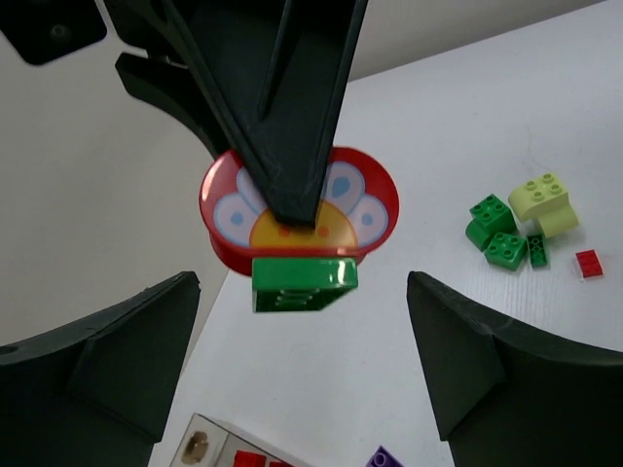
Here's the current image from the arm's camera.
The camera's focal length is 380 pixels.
Query: The spot at (505, 130) or the spot at (139, 89): which one is farther away from the camera? Tell me briefly.
Result: the spot at (505, 130)
Query: What is the direct line distance between the spot at (541, 181) and the spot at (505, 130)? Tell me briefly.
Result: Roughly 6.3 inches in a straight line.
Query: Is the spot at (280, 210) further away from the camera than the spot at (198, 415)?
Result: no
Query: Of the spot at (541, 181) and the spot at (49, 333), which lies nearer to the camera? Tell me briefly.
Result: The spot at (49, 333), it seems.
Query: What distance is the spot at (360, 408) from the camera at? Answer in a sentence.
Result: It's 16.5 inches away.
Query: How distant is the spot at (360, 408) from the spot at (280, 210)? Tell me briefly.
Result: Looks like 14.5 inches.
